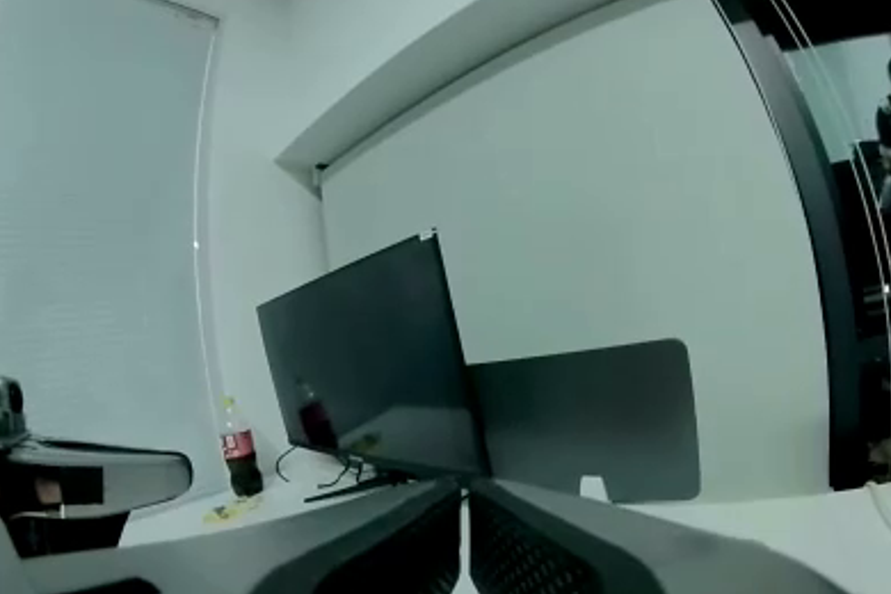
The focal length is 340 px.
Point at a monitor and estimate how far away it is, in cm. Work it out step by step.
Location: (366, 364)
Opposite edges: (345, 266), (391, 468)
Apparent size = √((391 - 345)² + (468 - 266)²) = 207 px
Actual size ≈ 36.7 cm
Depth = focal length · actual size / apparent size = 340 · 36.7 / 207 = 60.3 cm
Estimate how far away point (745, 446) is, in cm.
51.9
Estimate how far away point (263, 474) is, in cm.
89.3
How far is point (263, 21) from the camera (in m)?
1.10
